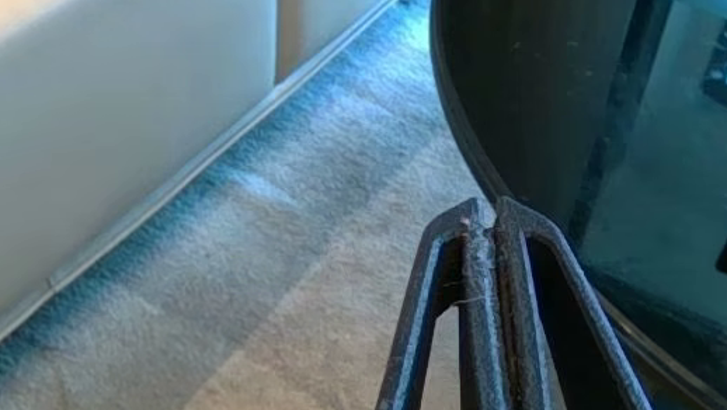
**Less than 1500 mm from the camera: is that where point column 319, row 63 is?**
yes

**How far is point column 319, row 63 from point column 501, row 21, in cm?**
roughly 53.2 cm

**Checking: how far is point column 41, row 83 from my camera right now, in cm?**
roughly 75.1 cm

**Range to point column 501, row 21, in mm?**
roughly 690 mm

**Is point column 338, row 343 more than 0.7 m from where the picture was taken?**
yes

